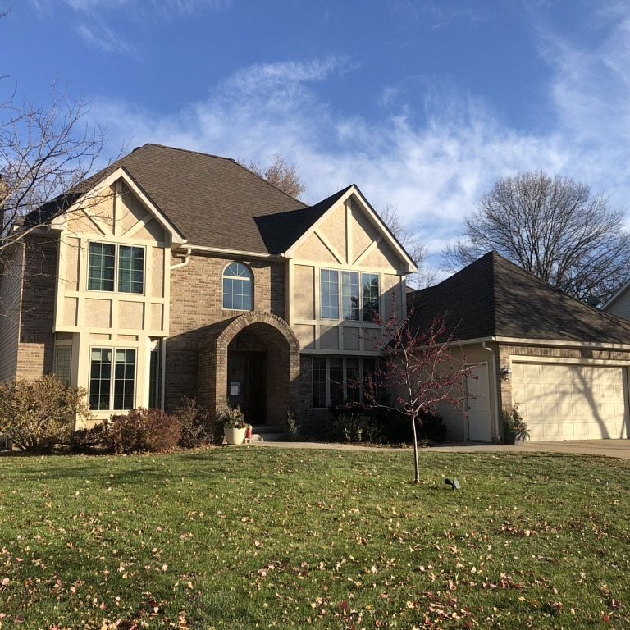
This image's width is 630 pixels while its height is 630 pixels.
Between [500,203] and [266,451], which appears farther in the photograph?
[500,203]

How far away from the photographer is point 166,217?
1708cm

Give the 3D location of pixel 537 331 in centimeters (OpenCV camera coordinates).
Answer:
(645, 49, 1802)

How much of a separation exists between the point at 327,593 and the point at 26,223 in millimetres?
12674

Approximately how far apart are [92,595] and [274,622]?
161 centimetres

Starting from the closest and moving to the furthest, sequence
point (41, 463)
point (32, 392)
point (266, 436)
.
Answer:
1. point (41, 463)
2. point (32, 392)
3. point (266, 436)

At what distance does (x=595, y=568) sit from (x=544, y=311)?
14.2 meters

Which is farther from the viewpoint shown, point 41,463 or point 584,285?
point 584,285

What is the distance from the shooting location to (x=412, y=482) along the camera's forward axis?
10.4m

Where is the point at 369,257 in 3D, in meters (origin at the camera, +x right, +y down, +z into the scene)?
(1.84, -1.95, 20.95)

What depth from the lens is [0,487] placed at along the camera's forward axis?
9.27 m

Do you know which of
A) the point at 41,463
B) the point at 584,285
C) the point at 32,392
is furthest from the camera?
the point at 584,285

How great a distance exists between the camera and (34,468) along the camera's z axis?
1102 cm

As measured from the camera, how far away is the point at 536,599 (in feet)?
17.5

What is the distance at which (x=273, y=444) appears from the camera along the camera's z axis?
15.9 metres

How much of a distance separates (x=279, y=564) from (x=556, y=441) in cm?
1380

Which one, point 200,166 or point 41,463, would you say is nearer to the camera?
point 41,463

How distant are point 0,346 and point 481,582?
17.0 metres

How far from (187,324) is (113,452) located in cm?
501

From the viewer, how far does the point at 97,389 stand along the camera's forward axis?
1597cm

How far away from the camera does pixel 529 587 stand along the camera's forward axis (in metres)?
5.61

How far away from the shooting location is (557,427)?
1833 centimetres

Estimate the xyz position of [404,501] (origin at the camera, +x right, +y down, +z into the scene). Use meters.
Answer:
(1.29, 2.70, 8.99)
